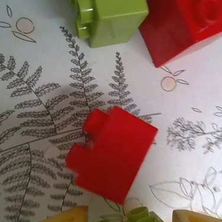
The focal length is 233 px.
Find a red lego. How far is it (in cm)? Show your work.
Location: (113, 151)
Opposite edges: (89, 191), (128, 112)
Size in the image = √((128 − 89)² + (191 − 112)²) = 88 px
True size ≈ 3.1 cm
Depth = focal length × true size ÷ size in the image = 233 × 3.1 ÷ 88 = 8.2 cm
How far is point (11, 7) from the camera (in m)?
0.102
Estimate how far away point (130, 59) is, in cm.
11.7
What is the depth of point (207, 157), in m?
0.129
